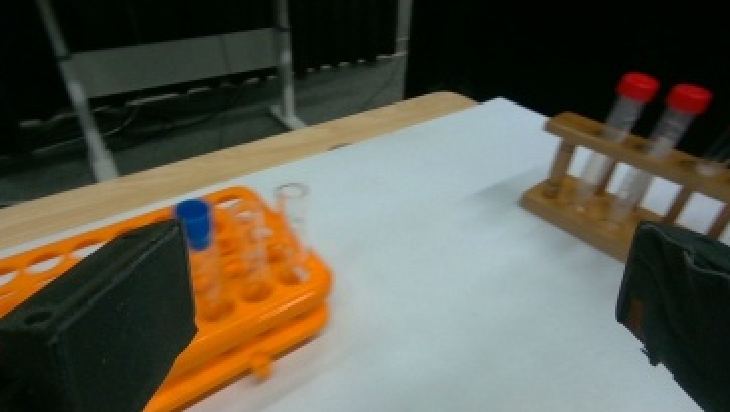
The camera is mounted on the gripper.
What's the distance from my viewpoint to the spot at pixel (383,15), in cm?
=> approximately 246.8 cm
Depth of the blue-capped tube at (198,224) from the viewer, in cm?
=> approximately 18.4 cm
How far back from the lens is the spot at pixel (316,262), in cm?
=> approximately 26.0 cm
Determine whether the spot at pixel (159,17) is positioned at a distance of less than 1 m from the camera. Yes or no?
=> no
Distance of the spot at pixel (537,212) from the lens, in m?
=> approximately 0.388 m
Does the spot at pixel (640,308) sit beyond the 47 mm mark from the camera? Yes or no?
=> yes
